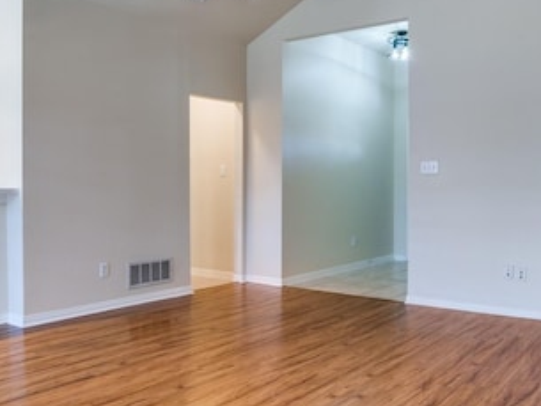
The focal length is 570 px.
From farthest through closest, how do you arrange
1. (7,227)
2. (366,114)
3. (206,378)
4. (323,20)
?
(366,114) → (323,20) → (7,227) → (206,378)

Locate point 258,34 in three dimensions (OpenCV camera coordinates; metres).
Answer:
(-0.15, -1.93, 6.49)

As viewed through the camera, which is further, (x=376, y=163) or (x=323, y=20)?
(x=376, y=163)

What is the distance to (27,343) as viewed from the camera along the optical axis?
13.4 feet

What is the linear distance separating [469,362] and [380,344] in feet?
2.07

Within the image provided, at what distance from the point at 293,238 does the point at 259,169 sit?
34.9 inches

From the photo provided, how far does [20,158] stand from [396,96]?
19.2 ft

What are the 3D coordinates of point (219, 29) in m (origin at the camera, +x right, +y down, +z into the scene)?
(-0.56, -1.87, 6.08)

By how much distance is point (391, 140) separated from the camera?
862 cm

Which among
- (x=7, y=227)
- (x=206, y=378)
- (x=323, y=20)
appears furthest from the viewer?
(x=323, y=20)

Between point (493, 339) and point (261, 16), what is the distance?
3.95m

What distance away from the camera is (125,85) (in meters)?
5.24

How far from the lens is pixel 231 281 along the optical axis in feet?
22.3

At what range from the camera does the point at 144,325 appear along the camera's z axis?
15.2 ft

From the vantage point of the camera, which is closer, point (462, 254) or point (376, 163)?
point (462, 254)

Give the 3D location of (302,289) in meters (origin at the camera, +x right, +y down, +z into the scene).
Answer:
(0.34, 0.95, 6.25)

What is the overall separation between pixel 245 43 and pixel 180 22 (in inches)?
42.7

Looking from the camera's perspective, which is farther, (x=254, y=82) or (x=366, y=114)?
(x=366, y=114)

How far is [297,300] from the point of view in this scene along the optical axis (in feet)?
18.7

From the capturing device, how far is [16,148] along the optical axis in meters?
4.50

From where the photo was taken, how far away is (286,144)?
6469mm

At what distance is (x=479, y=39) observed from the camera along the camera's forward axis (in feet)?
16.8

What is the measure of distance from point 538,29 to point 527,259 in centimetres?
195
